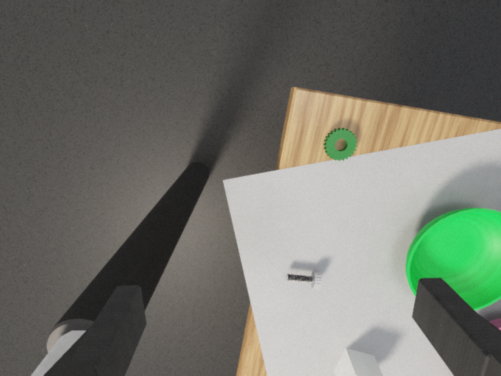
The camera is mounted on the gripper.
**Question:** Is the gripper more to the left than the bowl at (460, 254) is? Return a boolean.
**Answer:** true

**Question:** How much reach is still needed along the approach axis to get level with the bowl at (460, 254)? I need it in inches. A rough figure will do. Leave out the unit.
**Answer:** 8

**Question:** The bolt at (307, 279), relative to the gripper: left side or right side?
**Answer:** right

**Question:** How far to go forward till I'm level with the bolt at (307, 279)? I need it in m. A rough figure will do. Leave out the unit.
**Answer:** 0.20

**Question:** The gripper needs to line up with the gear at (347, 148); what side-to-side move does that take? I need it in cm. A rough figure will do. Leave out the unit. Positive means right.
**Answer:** 9

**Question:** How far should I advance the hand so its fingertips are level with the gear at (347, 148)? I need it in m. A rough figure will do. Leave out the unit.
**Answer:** 0.21

